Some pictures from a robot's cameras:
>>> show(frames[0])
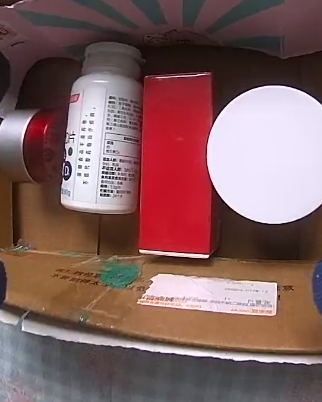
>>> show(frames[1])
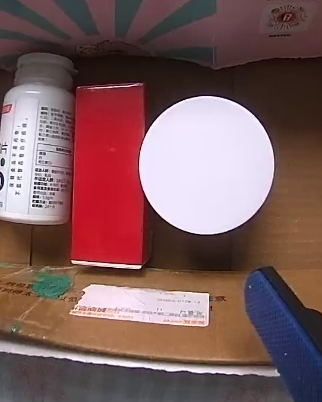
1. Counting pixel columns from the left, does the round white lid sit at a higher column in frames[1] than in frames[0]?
No.
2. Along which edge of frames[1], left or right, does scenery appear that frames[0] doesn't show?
Right.
